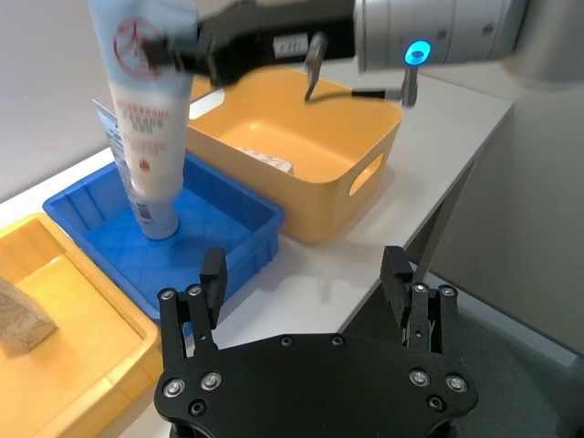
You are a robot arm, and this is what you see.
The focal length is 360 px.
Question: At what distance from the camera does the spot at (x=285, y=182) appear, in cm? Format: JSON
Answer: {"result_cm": 36.9}

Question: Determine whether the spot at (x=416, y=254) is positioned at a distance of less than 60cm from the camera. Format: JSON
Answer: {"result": false}

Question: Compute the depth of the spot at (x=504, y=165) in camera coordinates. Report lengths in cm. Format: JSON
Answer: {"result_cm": 82.0}

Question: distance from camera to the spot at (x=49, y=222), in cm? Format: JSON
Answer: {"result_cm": 41.5}

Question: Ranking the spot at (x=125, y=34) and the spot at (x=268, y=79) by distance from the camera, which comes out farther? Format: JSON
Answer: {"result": "spot at (x=268, y=79)"}

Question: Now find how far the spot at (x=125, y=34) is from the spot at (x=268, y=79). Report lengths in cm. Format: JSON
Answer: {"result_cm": 32.2}

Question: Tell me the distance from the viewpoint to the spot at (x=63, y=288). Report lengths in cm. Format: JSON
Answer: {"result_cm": 41.1}

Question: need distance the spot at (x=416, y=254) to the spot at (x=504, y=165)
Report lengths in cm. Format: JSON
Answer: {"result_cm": 42.2}

